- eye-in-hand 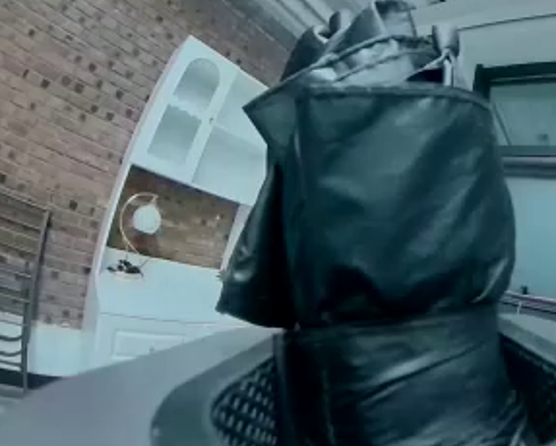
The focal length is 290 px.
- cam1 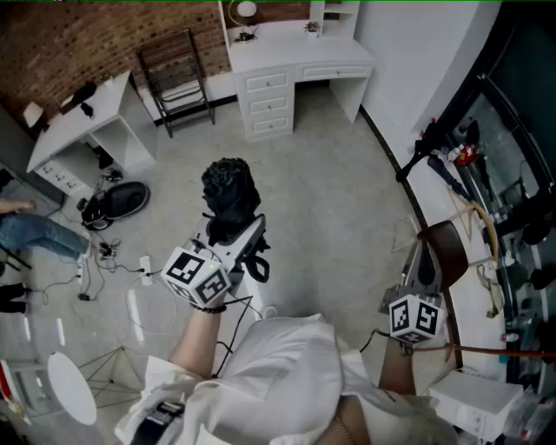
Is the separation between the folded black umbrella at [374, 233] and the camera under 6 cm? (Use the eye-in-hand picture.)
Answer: no
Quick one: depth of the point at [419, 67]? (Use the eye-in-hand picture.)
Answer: about 7.7 cm
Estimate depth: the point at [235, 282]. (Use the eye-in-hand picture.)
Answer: about 10.8 cm
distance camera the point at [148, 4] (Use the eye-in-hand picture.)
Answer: about 131.3 cm
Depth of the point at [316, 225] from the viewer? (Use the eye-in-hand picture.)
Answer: about 8.4 cm
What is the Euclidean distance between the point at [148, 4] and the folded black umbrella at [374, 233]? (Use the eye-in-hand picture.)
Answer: about 179.5 cm
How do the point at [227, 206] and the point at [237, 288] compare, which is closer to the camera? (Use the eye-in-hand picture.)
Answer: the point at [237, 288]
